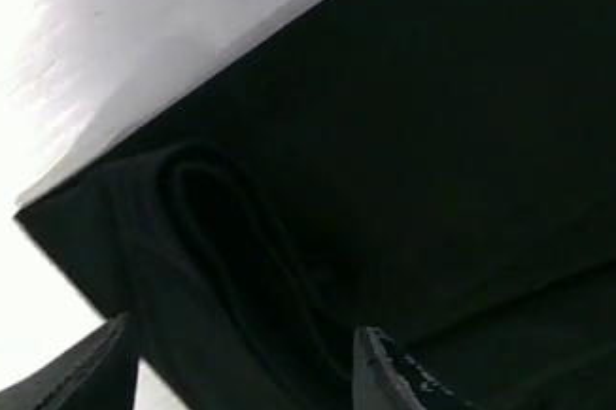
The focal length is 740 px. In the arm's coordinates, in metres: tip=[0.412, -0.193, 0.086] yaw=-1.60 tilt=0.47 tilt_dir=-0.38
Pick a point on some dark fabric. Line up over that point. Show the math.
Dark fabric: pixel (567, 148)
Where the gripper would land: (214, 218)
Error right in the image ≈ 0.105 m
Error up in the image ≈ 0.016 m
Image right, in the arm's axes = (cos(yaw), sin(yaw)) = (cos(-1.60), sin(-1.60)) = (-0.029, -1.000)
Image up, in the arm's axes = (-sin(yaw), cos(yaw)) = (1.000, -0.029)
Move = error right × image right + error up × image up = 0.105 × (-0.029, -1.000) + 0.016 × (1.000, -0.029) = (0.013, -0.105) m
Target = tip + move = (0.412, -0.193) + (0.013, -0.105) = (0.425, -0.298) m
Length of the move = √(0.013² + (-0.105)²) = 0.106 m
Already lined up (within 0.02 m)? 0.106 ≥ 0.02, so no
